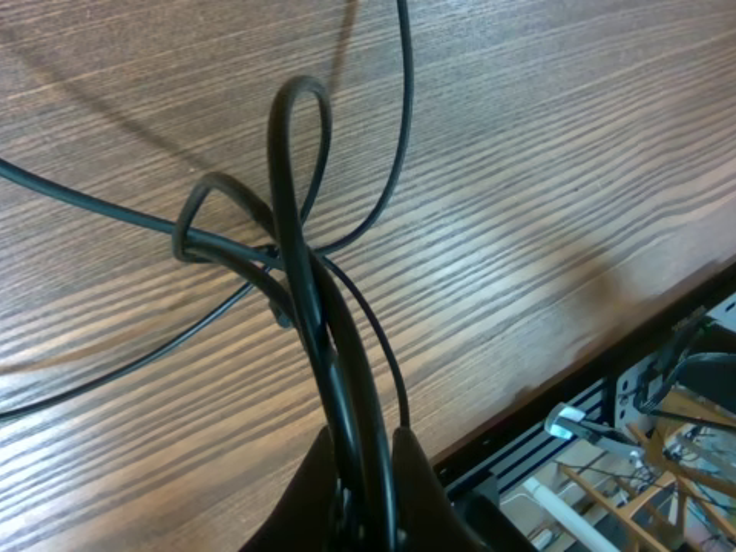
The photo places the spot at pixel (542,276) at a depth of 34 cm.
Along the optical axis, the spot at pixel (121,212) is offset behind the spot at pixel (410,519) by 13 cm.
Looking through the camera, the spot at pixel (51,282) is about 19 cm away.
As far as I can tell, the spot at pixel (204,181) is 20 cm from the camera.
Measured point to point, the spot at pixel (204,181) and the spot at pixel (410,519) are 17 cm apart.
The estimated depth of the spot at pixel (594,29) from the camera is 28 cm.
